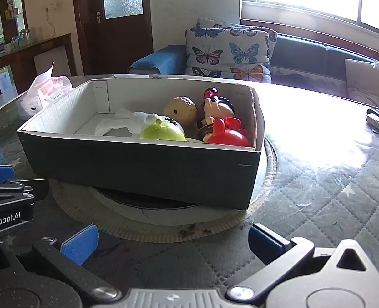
d_depth(the spot at pixel column 314, row 166, the spot at pixel column 337, row 197) (centimeters) = 5
the spot at pixel column 0, row 49 depth estimate (centimeters) = 290
the cardboard box at column 141, row 165 camera distance (centimeters) = 21
3D distance between the spot at pixel column 337, row 197 and the cardboard box at column 141, row 165 (centimeters) = 23
depth offset the spot at pixel column 314, row 41 relative to the spot at pixel column 305, row 128 (centimeters) = 125
